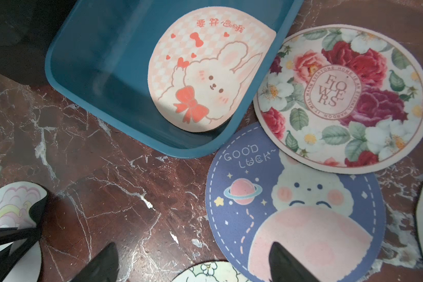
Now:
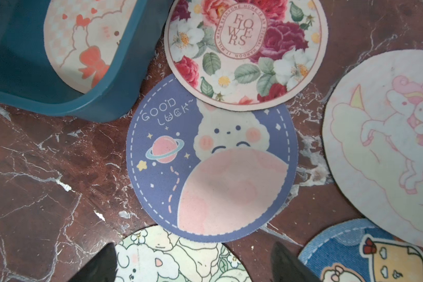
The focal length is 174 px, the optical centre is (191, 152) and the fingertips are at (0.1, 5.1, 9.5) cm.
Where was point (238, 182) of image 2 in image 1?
[314, 241]
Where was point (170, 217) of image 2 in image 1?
[241, 258]
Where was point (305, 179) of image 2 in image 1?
[390, 257]
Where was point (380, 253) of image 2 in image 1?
out of view
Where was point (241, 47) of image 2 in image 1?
[331, 108]
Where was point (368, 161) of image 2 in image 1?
out of view
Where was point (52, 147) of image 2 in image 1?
[141, 166]
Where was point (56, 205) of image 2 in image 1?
[137, 218]
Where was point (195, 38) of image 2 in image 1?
[284, 92]
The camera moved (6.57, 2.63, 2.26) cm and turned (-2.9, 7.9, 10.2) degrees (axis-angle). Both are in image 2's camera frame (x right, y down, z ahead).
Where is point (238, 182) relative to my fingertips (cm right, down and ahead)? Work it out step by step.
Same point in image 1: (314, 241)
Lens distortion: small
Corrected for the turn = (314, 241) rotated by (2.9, -7.9, -10.2) degrees = (290, 205)
Disparity in x = 290 - 238 = 52 px
Pixels from centre = 290 - 191 = 99 px
Depth = (focal length × move right - pixels from centre × move ahead) / disparity = (174 × 6.57 - 99 × 2.26) / 52 = (1143.18 - 223.74) / 52 = 919.44 / 52 = 17.7 cm
Right of the camera = (x - centre x) × depth / focal length = (238 - 191) × 17.7 / 174 = 4.8 cm
Down from the camera = (y - centre y) × depth / focal length = (182 - 152) × 17.7 / 174 = 3.1 cm
Offset = (right, down, depth) - fingertips = (4.8, 3.1, 17.7) - (0.1, 5.1, 9.5) = (4.7, -2.0, 8.2) cm
Would closing now pinch that exact spot? no
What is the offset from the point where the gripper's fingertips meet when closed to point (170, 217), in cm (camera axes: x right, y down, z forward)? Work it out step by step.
Same point in image 1: (241, 258)
Lens distortion: small
Corrected for the turn = (241, 258) rotated by (2.9, -7.9, -10.2) degrees = (231, 235)
Disparity in x = 231 - 170 = 61 px
Pixels from centre = 231 - 191 = 40 px
Depth = (focal length × move right - pixels from centre × move ahead) / disparity = (174 × 6.57 - 40 × 2.26) / 61 = (1143.18 - 90.4) / 61 = 1052.78 / 61 = 17.3 cm
Right of the camera ≈ -2.2 cm
Down from the camera ≈ 6.0 cm
Offset = (right, down, depth) - fingertips = (-2.2, 6.0, 17.3) - (0.1, 5.1, 9.5) = (-2.3, 0.9, 7.8) cm
Would closing now pinch that exact spot? no
